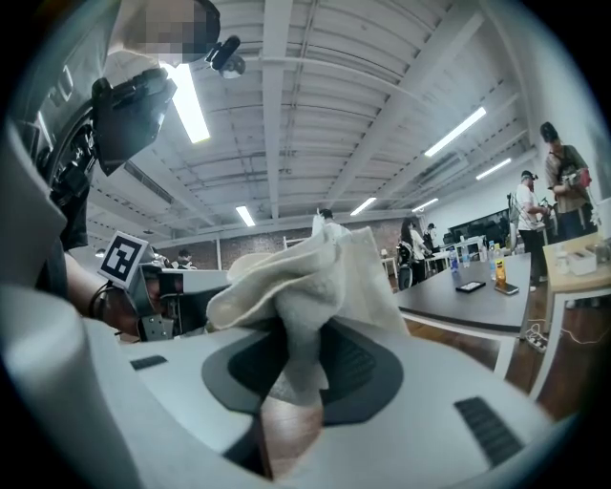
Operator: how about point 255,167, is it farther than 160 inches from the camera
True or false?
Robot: false
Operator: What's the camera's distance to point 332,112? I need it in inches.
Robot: 61.7 inches, roughly.
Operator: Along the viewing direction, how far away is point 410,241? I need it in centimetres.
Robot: 214.9 centimetres.
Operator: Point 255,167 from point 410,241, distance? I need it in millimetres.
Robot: It's about 3074 millimetres.
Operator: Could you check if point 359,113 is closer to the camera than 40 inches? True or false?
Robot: false
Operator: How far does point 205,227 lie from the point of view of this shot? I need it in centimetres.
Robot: Looks like 406.7 centimetres.
